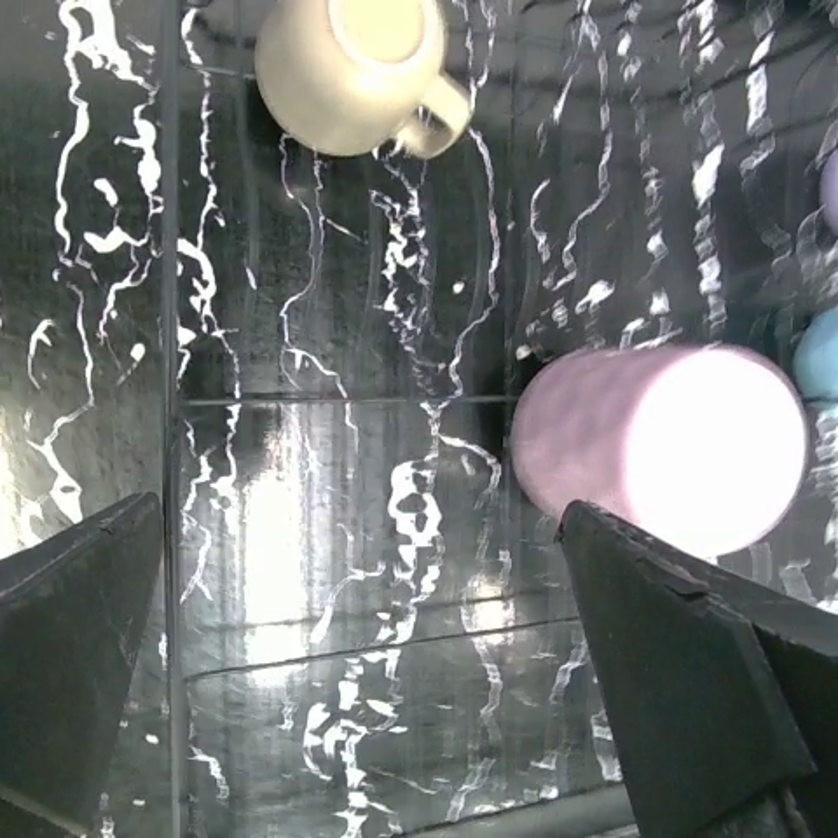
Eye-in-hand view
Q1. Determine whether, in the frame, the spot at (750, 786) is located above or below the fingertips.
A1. below

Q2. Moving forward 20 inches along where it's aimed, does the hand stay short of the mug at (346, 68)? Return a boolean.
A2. false

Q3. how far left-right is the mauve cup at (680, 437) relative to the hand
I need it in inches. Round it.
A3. 5 inches right

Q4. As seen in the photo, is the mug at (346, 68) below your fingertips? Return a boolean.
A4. false

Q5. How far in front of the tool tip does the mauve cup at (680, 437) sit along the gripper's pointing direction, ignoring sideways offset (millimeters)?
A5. approximately 81 millimeters

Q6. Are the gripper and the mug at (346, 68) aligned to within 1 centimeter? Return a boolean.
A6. false

